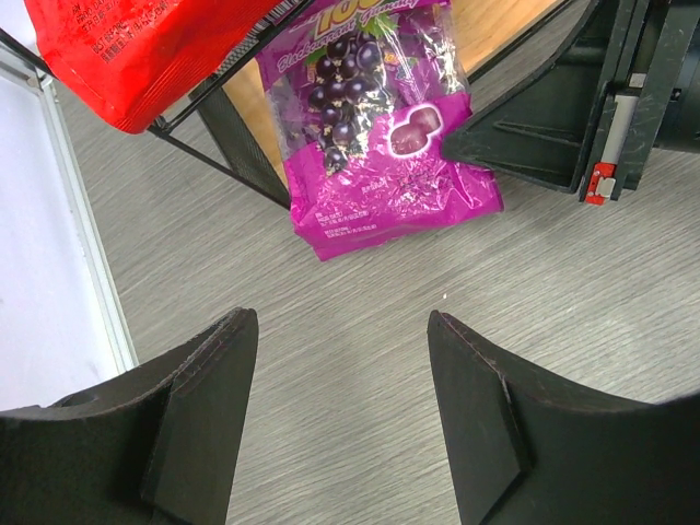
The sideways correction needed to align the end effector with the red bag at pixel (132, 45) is 2.8 inches left.
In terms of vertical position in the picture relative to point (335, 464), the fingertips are further up.
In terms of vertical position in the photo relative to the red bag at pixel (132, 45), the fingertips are further down.
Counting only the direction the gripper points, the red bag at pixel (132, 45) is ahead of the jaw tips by 2.8 inches.
